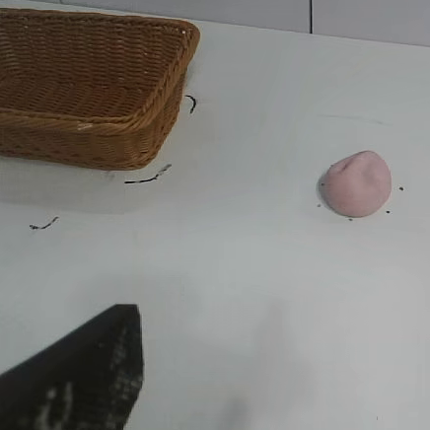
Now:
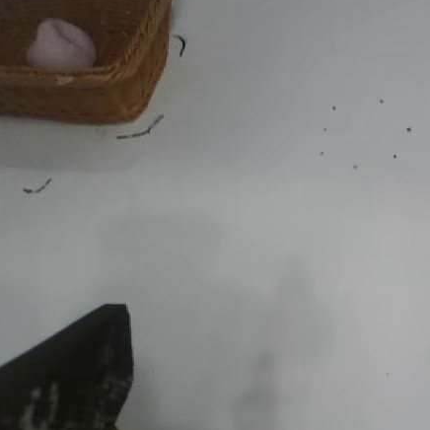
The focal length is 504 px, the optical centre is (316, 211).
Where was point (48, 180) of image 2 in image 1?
[55, 219]
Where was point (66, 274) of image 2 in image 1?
[64, 308]
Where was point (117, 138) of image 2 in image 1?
[125, 183]
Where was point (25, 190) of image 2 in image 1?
[31, 226]
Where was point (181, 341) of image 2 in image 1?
[171, 378]
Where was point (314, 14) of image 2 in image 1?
[316, 83]
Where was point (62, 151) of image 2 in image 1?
[71, 192]
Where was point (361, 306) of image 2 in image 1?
[349, 352]
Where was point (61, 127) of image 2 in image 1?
[73, 171]
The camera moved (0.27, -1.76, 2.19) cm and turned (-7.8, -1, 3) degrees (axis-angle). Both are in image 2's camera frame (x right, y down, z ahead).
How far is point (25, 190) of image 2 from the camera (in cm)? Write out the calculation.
Match in image 1: (31, 226)
Lens distortion: small
Corrected for the turn = (31, 226) rotated by (7.8, 1, -3) degrees = (41, 172)
Disparity in y = 172 − 190 = -18 px
Pixels from centre = 172 − 211 = -39 px
Depth = (focal length × move down − pixels from centre × move ahead) ÷ disparity = (504 × (-1.76) − (-39) × 2.19) ÷ (-18) = (-887.04 − (-85.41)) ÷ (-18) = -801.63 ÷ (-18) = 44.5 cm
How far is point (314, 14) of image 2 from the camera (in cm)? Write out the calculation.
Match in image 1: (316, 83)
Lens distortion: small
Corrected for the turn = (316, 83) rotated by (7.8, 1, -3) degrees = (316, 7)
Disparity in y = 7 − 14 = -7 px, too small to triangulate
Depth ≈ 57.5 cm
